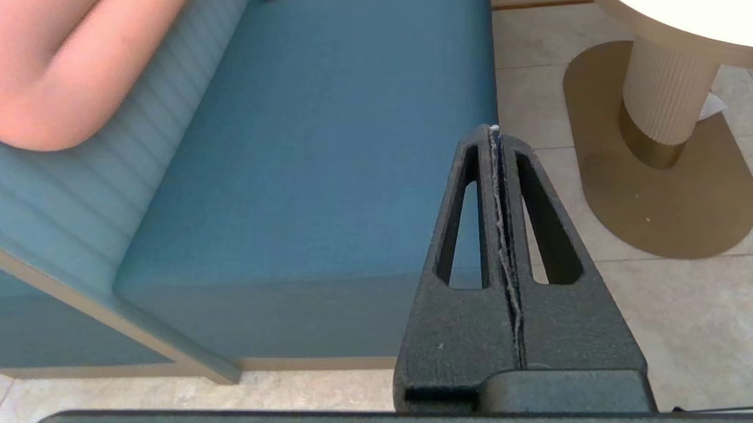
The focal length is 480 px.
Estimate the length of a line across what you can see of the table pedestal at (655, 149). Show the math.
Real size ≈ 40.0 cm
Edges: (581, 174), (727, 127)
Apparent size = √((727 - 581)² + (174 - 127)²) = 153 px
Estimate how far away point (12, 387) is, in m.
1.017
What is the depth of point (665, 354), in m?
0.914
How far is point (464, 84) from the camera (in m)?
0.780
